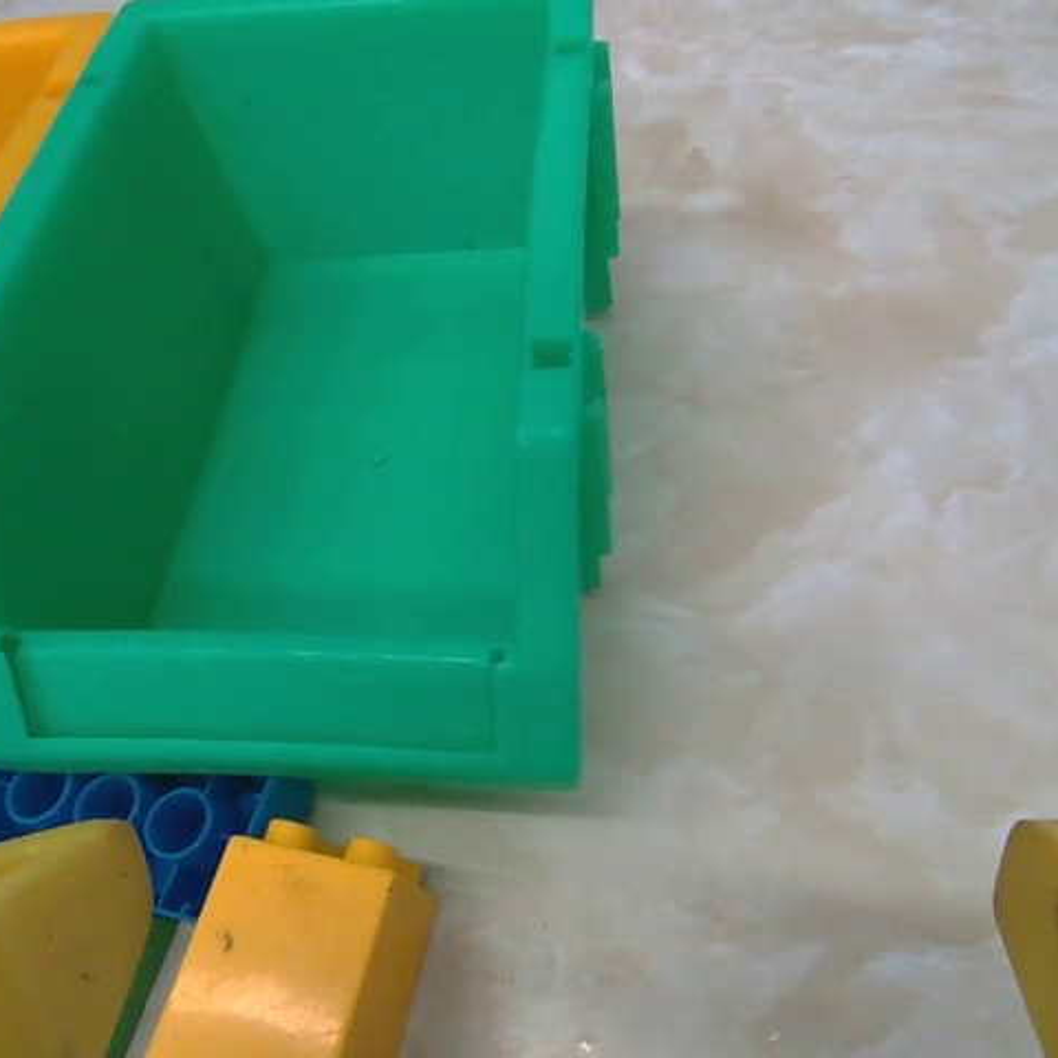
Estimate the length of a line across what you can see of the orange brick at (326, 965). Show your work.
Physical span ≈ 4.2 cm
Endpoints: (193, 930), (414, 989)
Span in pixels = √((414 − 193)² + (989 − 930)²) = 229 px
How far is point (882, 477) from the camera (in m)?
0.214
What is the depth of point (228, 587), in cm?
21.7
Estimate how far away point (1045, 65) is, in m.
0.289
